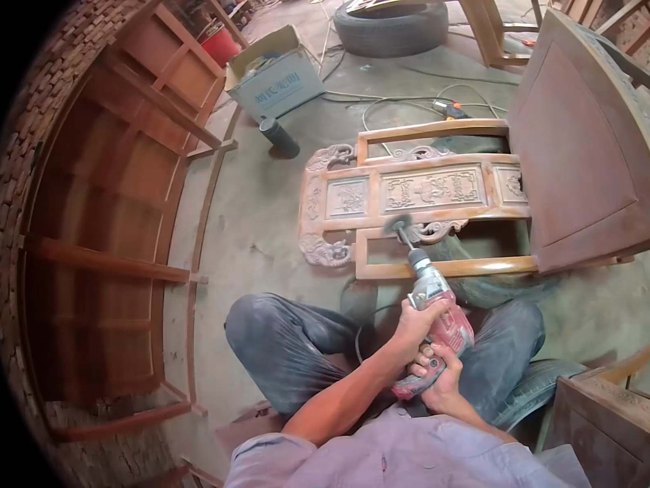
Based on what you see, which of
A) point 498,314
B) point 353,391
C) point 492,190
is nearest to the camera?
point 353,391

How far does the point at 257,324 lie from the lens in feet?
1.113

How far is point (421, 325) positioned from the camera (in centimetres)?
38.4

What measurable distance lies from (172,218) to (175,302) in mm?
444

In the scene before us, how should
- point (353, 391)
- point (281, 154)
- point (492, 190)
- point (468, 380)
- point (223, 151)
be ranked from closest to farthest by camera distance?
point (353, 391) → point (468, 380) → point (492, 190) → point (281, 154) → point (223, 151)

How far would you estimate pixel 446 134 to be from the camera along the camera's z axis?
1.907 feet

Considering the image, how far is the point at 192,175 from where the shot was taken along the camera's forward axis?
46.96 inches

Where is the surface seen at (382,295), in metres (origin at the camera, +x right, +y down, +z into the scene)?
(0.177, 0.162, 0.756)

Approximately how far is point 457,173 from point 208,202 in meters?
1.044

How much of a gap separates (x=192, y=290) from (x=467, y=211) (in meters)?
1.099

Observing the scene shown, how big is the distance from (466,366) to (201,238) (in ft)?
3.696

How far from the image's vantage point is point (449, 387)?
1.091ft

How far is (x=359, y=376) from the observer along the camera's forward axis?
349 mm

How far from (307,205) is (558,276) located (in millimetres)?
698

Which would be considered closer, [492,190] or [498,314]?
[498,314]

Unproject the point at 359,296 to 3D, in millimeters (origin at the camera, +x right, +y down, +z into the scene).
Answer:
(100, 156, 725)

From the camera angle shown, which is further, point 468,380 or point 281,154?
point 281,154

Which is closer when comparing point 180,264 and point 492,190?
point 492,190

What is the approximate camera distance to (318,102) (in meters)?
1.016

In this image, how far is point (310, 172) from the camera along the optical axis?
702 mm

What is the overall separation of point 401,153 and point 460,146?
174 millimetres

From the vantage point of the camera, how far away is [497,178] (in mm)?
481

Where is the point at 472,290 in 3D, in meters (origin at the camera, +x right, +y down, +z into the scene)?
(0.338, 0.109, 0.499)
